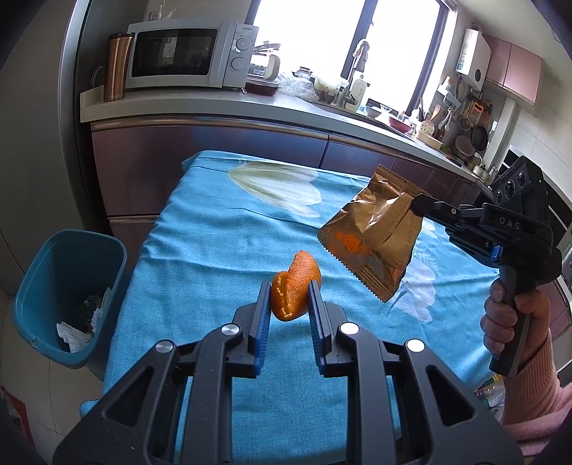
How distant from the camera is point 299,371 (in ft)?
0.496

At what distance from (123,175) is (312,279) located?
0.636 m

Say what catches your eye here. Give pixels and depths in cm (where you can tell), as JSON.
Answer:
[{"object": "blue flowered tablecloth", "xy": [200, 229], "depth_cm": 23.8}, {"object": "microwave", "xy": [186, 53]}, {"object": "copper tumbler", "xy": [116, 64]}, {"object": "teal trash bin", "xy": [68, 297]}, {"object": "orange peel", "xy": [294, 289], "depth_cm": 11.8}, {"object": "kitchen counter", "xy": [215, 103], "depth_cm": 46.7}]

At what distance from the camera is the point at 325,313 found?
0.301 ft

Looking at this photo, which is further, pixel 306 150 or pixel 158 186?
pixel 306 150

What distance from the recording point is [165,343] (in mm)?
66

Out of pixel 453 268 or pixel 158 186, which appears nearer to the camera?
pixel 453 268

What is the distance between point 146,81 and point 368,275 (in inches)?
31.27

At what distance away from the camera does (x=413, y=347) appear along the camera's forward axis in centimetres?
6.2

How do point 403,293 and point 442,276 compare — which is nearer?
point 403,293

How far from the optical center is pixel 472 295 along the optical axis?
0.274 meters

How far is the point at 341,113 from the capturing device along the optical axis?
3.299 feet

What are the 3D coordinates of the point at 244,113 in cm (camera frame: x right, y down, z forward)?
(-11.3, -30.8, 51.0)

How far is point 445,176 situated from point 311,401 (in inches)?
52.15

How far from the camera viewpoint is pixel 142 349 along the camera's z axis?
0.406ft

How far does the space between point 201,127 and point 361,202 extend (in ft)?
1.620

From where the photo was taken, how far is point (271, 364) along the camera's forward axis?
0.151m

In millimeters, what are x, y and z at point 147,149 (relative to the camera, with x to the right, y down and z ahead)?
(-378, -220, 476)
